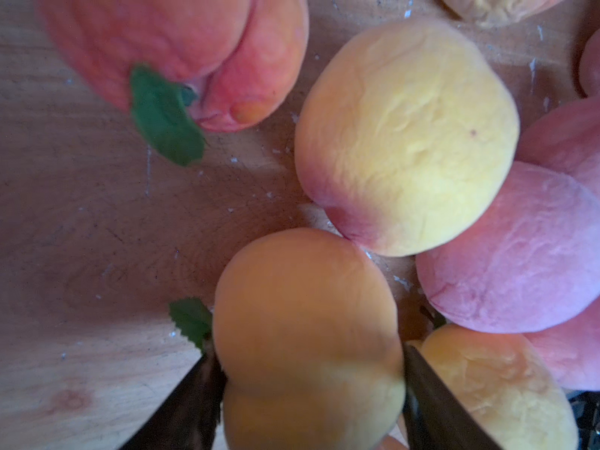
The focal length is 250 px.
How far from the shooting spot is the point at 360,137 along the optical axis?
73 mm

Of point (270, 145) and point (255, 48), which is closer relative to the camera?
point (255, 48)

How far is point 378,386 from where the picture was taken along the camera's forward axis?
0.08m

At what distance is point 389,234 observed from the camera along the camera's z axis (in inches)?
3.35

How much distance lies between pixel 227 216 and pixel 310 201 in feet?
0.14

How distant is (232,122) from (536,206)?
11.8 centimetres

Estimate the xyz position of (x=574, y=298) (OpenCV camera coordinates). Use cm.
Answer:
(10.7, 2.7, 9.9)

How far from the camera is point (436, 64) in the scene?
69 millimetres

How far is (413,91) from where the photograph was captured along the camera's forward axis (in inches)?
2.69

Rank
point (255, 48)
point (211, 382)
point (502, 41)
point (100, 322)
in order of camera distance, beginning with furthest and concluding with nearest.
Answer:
1. point (502, 41)
2. point (100, 322)
3. point (211, 382)
4. point (255, 48)

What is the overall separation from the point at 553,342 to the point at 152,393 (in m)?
0.21

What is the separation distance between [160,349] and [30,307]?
5.4 cm

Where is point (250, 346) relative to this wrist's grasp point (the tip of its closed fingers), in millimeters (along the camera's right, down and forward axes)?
(-15, -15, -22)

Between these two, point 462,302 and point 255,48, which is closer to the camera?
point 255,48

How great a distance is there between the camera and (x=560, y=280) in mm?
95

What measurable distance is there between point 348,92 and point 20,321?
15.2 cm

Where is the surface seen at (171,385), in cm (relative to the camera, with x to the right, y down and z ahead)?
(-6.5, 7.6, 12.9)

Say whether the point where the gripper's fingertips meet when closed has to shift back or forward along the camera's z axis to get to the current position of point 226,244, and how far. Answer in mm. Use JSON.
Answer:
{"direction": "forward", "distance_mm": 29}

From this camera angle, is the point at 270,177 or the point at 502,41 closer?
the point at 270,177

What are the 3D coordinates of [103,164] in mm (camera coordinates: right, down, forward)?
(-81, -24, 104)

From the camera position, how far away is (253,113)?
81 mm

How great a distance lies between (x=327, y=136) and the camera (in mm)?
80

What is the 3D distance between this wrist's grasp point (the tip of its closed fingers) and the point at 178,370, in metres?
0.07

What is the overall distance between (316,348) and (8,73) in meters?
0.14

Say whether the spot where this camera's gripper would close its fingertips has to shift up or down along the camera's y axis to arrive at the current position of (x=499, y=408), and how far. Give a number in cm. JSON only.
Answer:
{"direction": "down", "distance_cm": 2.4}

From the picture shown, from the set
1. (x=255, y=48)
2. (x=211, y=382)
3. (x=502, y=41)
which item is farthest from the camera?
(x=502, y=41)

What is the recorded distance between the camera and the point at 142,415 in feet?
0.42
